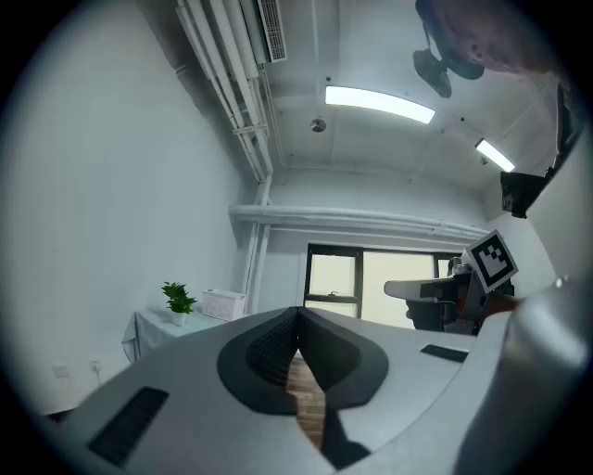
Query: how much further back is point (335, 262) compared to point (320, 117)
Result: 2.5 ft.
